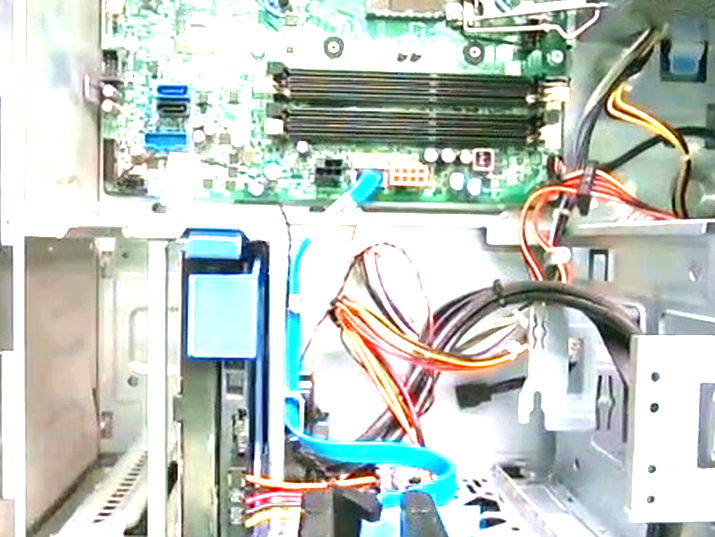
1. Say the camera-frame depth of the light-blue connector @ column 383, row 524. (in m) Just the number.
0.161
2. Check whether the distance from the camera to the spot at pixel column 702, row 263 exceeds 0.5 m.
No.
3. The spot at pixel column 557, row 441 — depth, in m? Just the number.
0.362
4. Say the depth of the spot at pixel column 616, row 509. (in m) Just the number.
0.295
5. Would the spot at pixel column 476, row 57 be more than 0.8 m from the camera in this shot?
No.
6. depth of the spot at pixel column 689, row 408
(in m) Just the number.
0.214
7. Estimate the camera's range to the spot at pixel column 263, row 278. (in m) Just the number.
0.216
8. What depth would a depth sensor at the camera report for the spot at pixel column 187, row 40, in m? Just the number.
0.335
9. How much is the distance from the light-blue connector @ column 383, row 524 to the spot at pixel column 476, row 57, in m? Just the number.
0.262
